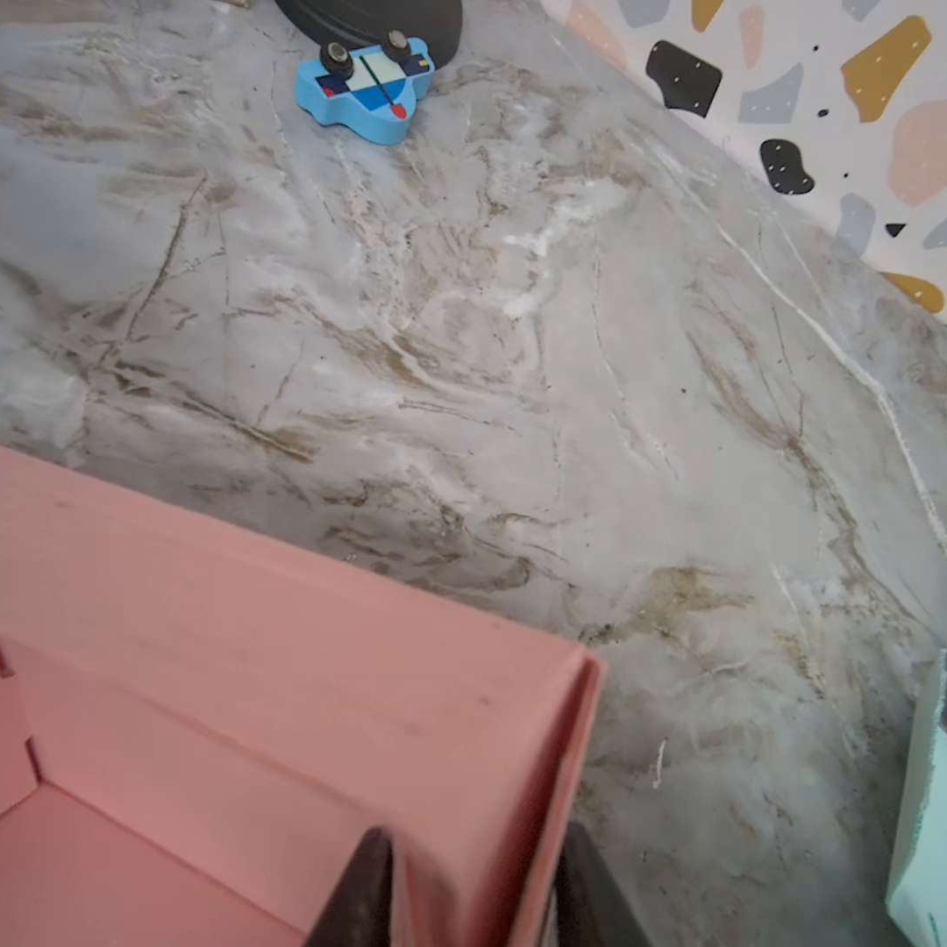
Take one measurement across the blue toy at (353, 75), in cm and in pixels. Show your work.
Actual span ≈ 5.4 cm
Endpoints: (312, 61), (419, 98)
Span in pixels = √((419 - 312)² + (98 - 61)²) = 113 px
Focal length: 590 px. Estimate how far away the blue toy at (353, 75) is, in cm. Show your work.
Distance from the camera = focal length · actual span / span in pixels = 590 · 5.4 / 113 = 28.2 cm
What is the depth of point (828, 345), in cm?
37.9
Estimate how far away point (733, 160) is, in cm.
42.4
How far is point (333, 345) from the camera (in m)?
0.256
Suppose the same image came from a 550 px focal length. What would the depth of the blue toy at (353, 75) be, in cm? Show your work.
Distance from the camera = focal length · actual span / span in pixels = 550 · 5.4 / 113 = 26.3 cm
